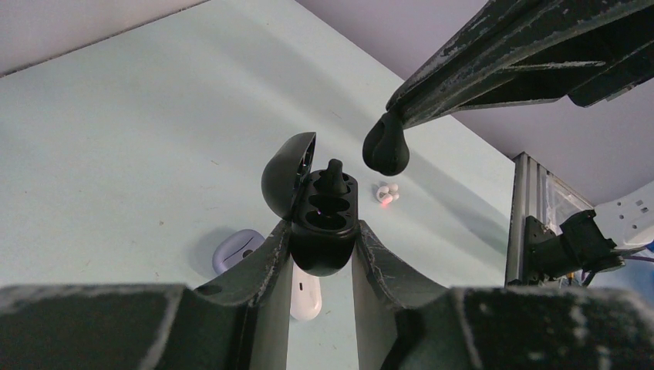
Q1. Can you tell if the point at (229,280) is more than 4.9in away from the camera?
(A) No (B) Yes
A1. A

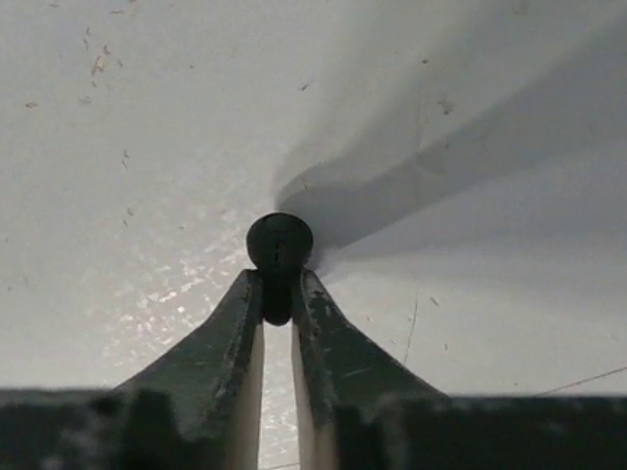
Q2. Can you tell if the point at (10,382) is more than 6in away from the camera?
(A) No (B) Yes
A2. B

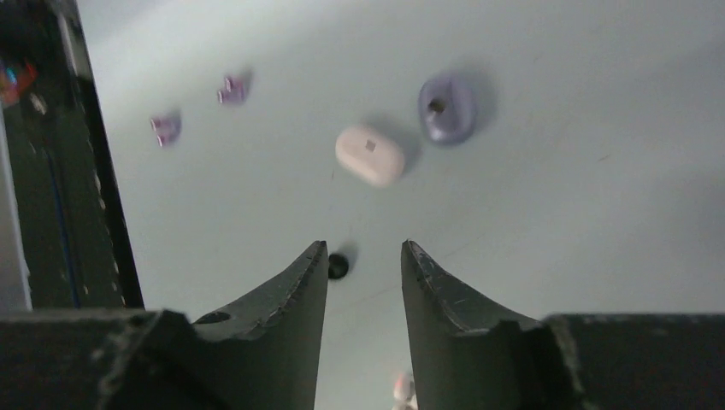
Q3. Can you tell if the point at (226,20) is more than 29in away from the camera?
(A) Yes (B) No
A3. B

